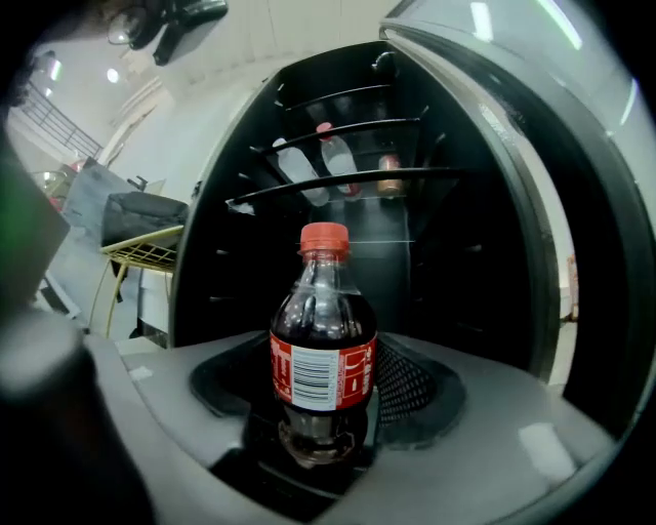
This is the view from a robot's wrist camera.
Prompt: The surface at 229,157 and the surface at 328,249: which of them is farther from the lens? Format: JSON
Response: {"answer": "surface at 229,157"}

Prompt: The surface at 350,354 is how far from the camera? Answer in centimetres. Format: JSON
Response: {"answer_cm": 6.3}

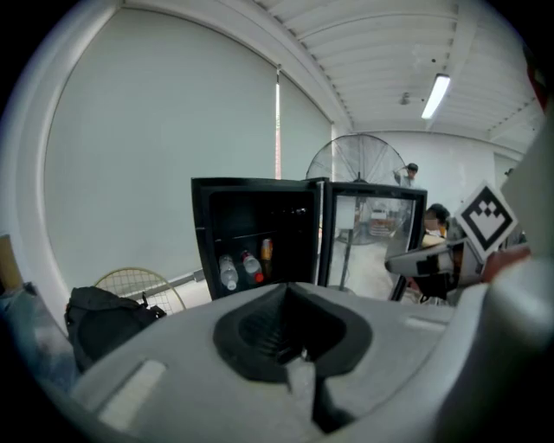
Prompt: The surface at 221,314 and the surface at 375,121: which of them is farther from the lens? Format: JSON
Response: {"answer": "surface at 375,121"}

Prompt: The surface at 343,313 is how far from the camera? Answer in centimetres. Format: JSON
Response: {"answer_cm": 5.8}

